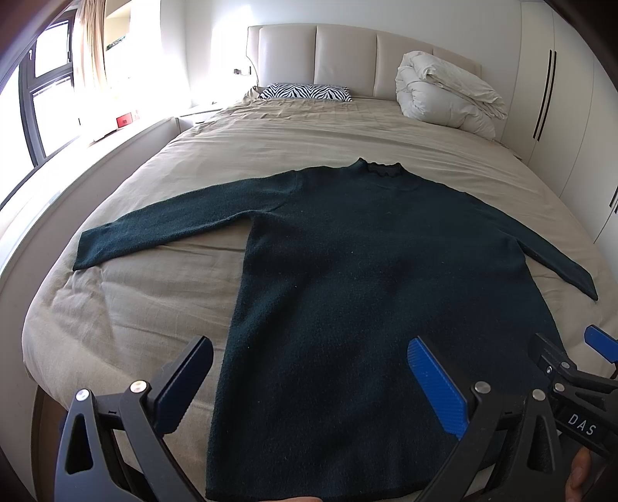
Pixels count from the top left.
Query: Range to the zebra-print pillow at pixel (304, 92), in inches?
Result: 48
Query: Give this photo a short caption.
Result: Dark sweater laid out on a bed
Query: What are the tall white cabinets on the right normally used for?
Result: They are normally used for storing clothes and other belongings.
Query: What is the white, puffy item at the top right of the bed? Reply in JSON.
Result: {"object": "bundled white duvet"}
Query: How far does the camera sit from the dark green knit sweater at pixel (347, 278), in inches?
Result: 10
